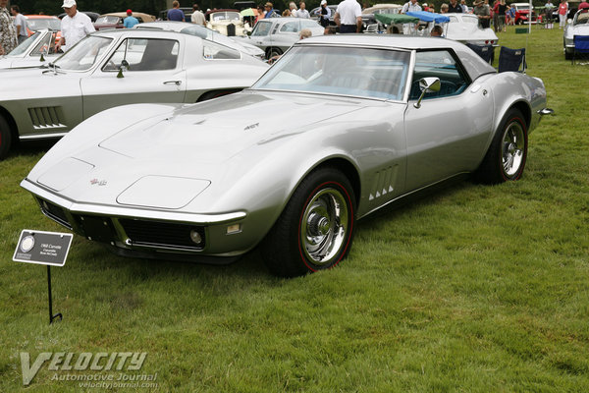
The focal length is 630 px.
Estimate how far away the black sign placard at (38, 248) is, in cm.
306.6
